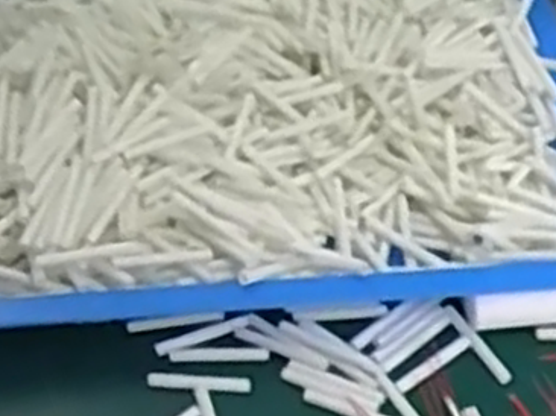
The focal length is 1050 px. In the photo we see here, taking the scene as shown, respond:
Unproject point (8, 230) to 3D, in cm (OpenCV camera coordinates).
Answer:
(-10.7, 0.9, 41.5)

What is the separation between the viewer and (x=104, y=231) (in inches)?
16.36

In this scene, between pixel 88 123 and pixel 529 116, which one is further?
pixel 529 116

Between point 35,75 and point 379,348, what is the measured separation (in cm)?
18.3

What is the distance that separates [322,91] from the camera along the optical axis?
0.487 m

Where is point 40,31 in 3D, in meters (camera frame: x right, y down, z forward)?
(-0.103, -0.077, 0.453)

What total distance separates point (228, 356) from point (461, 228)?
4.61 inches

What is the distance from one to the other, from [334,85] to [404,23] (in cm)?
4.9

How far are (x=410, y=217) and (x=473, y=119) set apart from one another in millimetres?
57

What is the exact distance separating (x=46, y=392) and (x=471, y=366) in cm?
17.2

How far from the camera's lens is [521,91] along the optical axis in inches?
19.61

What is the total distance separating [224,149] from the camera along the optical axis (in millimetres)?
448

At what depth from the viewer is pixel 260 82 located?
0.474 m

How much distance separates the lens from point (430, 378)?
427mm

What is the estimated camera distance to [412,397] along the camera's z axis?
0.421 meters

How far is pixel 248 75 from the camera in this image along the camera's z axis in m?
0.472

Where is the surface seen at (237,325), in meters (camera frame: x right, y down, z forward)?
(-0.017, 0.048, 0.432)

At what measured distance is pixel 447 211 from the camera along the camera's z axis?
464 mm

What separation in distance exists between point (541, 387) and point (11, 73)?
254mm

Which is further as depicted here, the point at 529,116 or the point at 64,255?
the point at 529,116

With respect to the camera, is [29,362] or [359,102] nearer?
[29,362]
